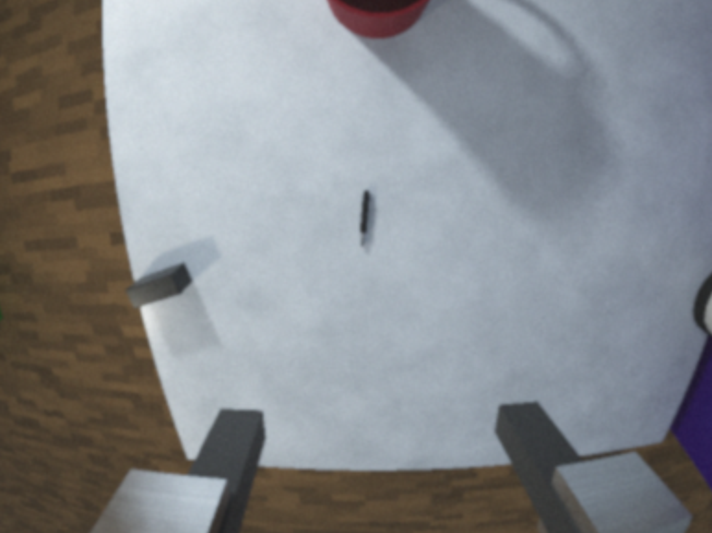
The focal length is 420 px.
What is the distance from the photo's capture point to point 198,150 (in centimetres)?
37.3

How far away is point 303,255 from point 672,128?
411mm

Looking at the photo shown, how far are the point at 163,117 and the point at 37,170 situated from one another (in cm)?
123.2

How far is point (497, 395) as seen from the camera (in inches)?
18.24

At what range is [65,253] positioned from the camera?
4.158 feet

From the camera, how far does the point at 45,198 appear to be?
119.3cm

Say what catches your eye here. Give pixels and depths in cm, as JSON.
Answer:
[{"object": "block", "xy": [159, 284], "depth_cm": 38.7}, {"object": "plug", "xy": [364, 216], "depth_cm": 38.5}]

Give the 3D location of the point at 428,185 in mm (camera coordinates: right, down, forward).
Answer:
(67, -75, 379)

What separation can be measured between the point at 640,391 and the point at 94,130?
1493mm

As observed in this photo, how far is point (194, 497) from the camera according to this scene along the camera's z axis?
7.2 cm

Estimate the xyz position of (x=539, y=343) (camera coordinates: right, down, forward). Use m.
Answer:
(0.205, 0.085, 0.436)

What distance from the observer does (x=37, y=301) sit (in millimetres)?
1346

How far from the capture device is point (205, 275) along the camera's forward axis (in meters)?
0.420

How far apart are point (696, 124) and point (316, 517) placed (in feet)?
6.490

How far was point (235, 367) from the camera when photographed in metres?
0.460
